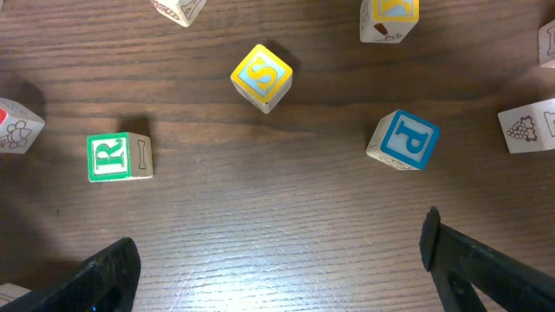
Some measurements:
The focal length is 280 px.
**Question:** If x runs from the photo's left edge rightward, is the block at (x=263, y=74)'s x minus the cube at (x=118, y=151)'s x positive?
**Answer:** yes

**Question:** With the camera turned upside down around its lens axis, which side of the cube at (x=118, y=151) would the block at (x=263, y=74) be on, left or right?
**Answer:** left

